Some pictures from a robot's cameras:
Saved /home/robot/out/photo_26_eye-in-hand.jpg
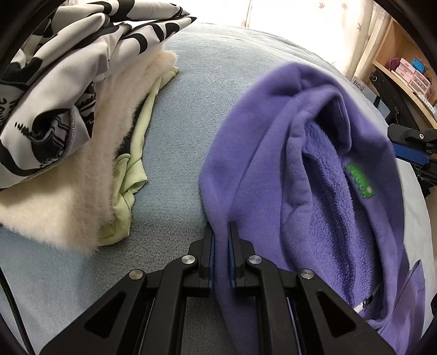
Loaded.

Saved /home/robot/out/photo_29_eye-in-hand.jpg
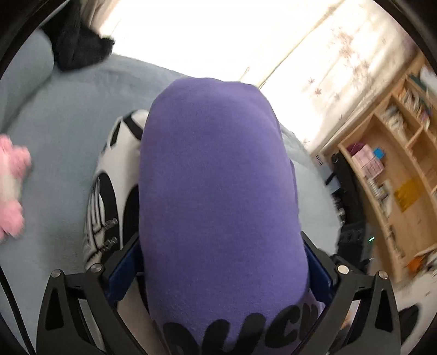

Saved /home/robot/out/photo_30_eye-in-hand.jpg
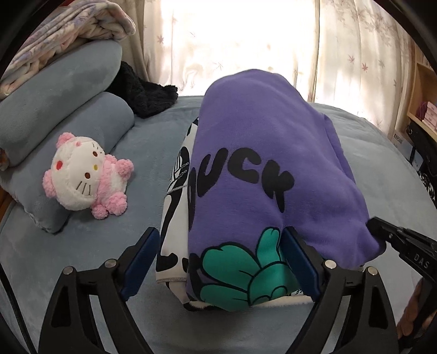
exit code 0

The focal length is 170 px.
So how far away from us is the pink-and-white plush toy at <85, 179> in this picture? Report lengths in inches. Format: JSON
{"value_in": 10.1}
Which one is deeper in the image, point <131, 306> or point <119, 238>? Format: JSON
{"value": "point <119, 238>"}
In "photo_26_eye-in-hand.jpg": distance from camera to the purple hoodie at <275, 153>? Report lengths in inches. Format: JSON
{"value_in": 4.8}
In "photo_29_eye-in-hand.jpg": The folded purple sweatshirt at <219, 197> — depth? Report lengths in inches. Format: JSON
{"value_in": 3.1}
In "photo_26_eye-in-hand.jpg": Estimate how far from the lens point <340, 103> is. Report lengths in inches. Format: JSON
{"value_in": 4.5}
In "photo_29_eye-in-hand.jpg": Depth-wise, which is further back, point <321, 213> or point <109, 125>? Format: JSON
{"value": "point <321, 213>"}
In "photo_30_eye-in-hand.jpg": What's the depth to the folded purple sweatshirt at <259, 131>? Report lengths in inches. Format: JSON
{"value_in": 4.7}
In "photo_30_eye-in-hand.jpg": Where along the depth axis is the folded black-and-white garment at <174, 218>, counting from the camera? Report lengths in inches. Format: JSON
{"value_in": 6.6}
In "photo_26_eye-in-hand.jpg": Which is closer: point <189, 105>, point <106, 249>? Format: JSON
{"value": "point <106, 249>"}
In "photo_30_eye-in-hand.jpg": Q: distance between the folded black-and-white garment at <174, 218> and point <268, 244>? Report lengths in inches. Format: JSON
{"value_in": 4.2}
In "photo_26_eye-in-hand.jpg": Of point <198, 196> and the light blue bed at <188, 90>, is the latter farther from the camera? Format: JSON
{"value": true}
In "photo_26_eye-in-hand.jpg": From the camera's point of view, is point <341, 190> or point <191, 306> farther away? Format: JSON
{"value": "point <341, 190>"}
